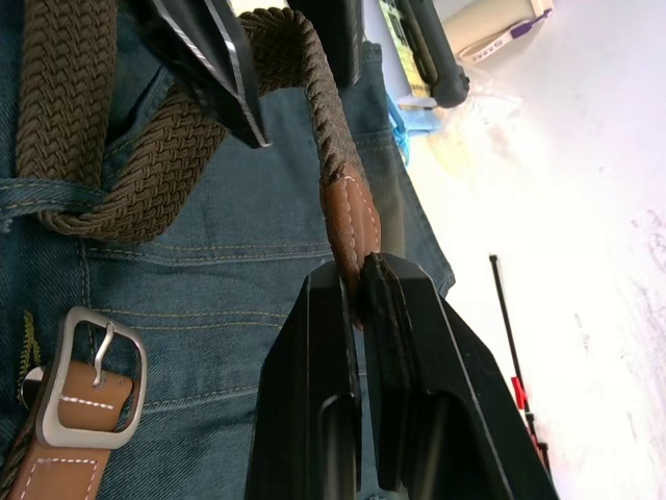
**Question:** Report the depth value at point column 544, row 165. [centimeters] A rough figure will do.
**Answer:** 64 centimeters

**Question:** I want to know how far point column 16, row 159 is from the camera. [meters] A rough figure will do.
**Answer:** 0.14 meters

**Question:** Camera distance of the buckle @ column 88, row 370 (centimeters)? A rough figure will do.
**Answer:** 15 centimeters

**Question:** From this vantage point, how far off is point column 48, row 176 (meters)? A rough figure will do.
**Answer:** 0.14 meters

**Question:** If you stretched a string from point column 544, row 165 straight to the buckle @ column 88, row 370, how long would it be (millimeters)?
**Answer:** 676 millimeters

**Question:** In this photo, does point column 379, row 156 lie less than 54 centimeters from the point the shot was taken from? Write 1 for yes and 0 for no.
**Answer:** 1

